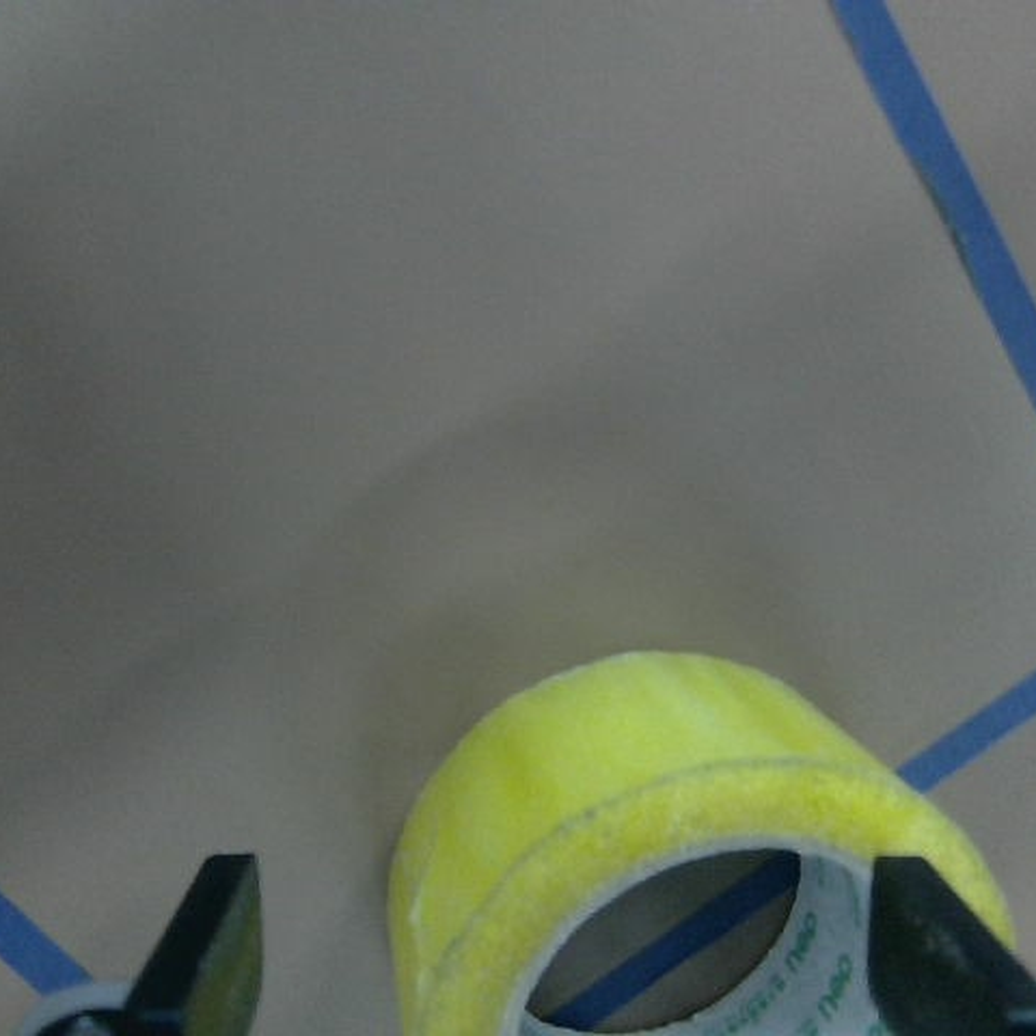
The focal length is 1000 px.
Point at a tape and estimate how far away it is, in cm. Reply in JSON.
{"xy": [629, 767], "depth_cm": 17.1}
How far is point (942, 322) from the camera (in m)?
0.203
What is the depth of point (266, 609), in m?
0.194
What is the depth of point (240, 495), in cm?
18.8
